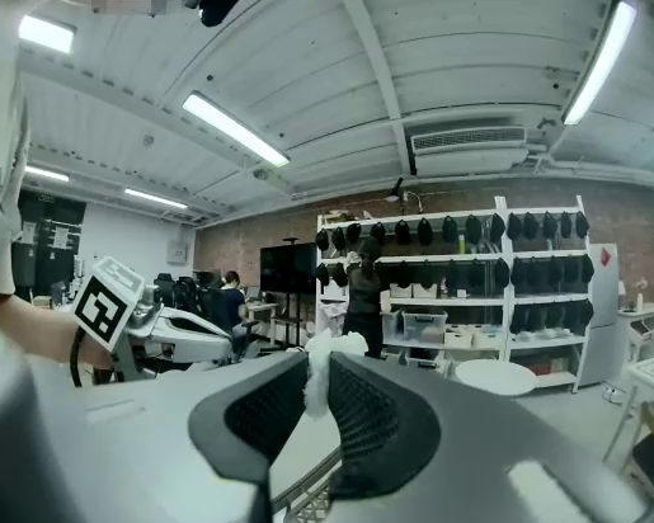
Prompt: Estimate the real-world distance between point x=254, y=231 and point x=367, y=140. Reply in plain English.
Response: distance from point x=254, y=231 to point x=367, y=140 is roughly 2.71 m

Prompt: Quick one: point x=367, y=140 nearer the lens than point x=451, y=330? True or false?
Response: false

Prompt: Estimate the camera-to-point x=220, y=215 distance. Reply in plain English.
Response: Point x=220, y=215 lies at roughly 4.20 m from the camera.

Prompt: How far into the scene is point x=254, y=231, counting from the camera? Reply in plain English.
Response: From where the picture was taken, point x=254, y=231 is about 3.69 m away.

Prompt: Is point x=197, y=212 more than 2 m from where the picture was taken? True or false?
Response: true

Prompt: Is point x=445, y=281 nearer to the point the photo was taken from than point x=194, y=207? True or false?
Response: true

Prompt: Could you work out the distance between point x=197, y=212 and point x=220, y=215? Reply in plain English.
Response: The distance of point x=197, y=212 from point x=220, y=215 is about 0.59 m.

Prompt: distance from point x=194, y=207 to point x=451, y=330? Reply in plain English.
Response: The vector from point x=194, y=207 to point x=451, y=330 has a length of 5.11 m.

